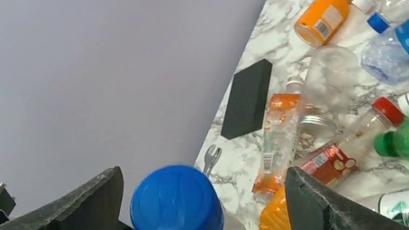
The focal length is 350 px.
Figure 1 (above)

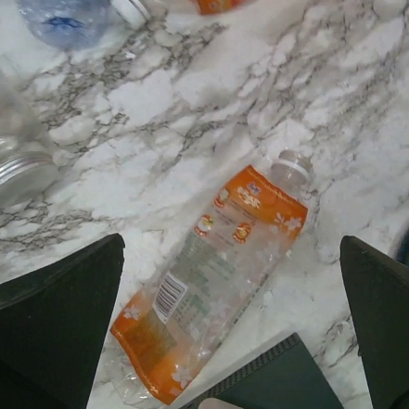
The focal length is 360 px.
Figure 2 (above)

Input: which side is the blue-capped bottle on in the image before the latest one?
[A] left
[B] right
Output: B
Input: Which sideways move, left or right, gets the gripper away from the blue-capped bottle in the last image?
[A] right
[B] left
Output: A
